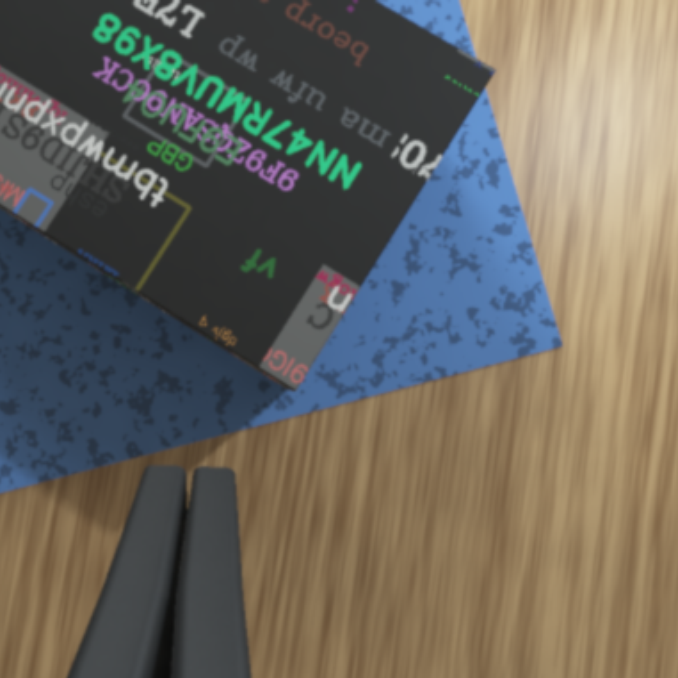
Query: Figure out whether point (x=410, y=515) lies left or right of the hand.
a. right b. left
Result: a
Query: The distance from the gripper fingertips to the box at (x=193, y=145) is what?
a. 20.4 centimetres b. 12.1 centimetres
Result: a
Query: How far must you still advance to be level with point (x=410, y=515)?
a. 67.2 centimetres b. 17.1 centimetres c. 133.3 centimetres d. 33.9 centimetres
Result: b
